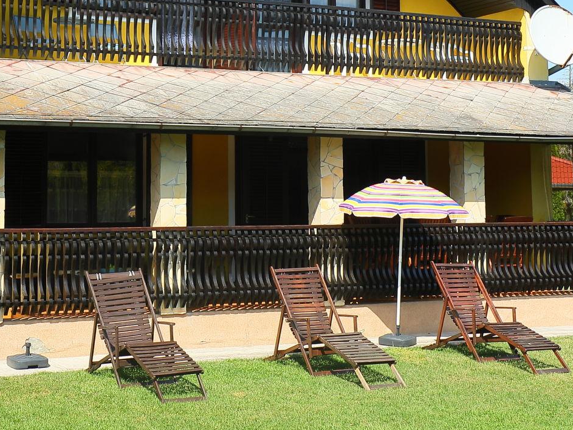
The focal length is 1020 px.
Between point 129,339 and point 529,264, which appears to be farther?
point 529,264

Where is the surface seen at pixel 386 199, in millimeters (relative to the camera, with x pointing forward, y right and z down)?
(12546, 1214, -193)

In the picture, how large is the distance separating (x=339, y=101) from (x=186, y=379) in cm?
472

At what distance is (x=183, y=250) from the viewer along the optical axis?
12773 millimetres

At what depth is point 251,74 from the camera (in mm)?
14375

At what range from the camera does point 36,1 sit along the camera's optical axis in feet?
42.9

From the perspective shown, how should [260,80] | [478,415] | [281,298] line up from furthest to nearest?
[260,80]
[281,298]
[478,415]

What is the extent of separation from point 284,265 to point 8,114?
418 cm

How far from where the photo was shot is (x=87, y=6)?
1340cm

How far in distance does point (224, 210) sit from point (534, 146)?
210 inches

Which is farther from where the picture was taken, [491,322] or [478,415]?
[491,322]

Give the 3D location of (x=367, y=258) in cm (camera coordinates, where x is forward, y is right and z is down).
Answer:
(1395, 108, 58)

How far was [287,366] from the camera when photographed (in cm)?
1170

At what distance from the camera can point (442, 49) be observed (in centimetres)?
1599

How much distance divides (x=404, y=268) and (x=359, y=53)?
11.0ft

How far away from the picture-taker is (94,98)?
1214 cm

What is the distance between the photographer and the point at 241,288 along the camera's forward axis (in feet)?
43.0

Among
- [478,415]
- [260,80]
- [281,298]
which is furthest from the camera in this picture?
[260,80]

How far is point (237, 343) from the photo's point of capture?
1311 cm

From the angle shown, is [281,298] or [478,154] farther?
[478,154]

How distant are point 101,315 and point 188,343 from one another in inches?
76.4

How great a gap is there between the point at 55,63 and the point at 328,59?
4168mm

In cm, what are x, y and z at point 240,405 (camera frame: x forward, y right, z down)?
(970, -44, 176)
